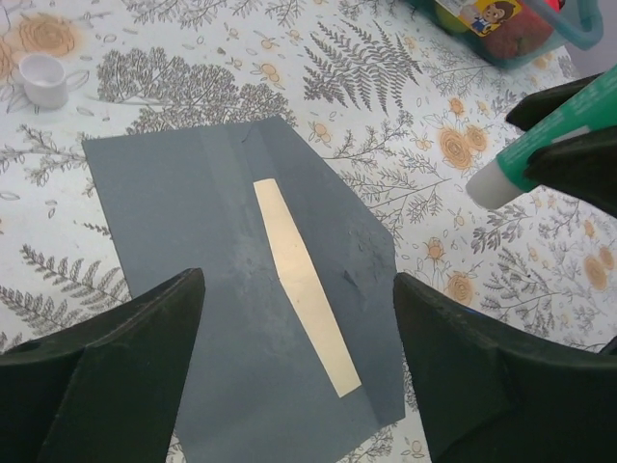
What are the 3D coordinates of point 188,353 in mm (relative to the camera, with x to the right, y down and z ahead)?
(-39, 41, 130)

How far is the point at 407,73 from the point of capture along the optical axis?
1.203 feet

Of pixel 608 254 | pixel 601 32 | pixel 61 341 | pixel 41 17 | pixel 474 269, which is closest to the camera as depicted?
pixel 61 341

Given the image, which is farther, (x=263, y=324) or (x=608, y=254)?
(x=608, y=254)

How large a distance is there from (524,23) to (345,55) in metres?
0.207

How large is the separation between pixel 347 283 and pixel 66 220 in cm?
17.1

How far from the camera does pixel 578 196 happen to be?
132 mm

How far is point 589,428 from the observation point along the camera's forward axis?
0.171 ft

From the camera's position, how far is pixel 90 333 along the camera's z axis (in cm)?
8.4

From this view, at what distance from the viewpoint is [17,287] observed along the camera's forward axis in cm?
17.5

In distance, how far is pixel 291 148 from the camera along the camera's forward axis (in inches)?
10.66

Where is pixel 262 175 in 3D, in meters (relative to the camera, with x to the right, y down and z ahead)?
(-0.026, -0.040, 0.253)

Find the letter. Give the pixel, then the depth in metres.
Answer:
[299,280], 0.242 metres

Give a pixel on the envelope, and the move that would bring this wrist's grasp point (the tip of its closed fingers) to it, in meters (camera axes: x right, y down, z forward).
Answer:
(183, 221), offset (-0.067, -0.026, 0.071)

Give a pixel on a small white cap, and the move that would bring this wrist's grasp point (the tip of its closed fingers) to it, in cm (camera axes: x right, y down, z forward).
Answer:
[43,78], offset (-13.1, -9.9, 4.3)

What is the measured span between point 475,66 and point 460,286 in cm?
27.8

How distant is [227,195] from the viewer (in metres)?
0.238

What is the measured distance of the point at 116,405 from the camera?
7.9 centimetres

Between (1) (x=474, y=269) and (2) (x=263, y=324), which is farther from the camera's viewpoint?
(1) (x=474, y=269)

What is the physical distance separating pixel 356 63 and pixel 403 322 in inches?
10.84
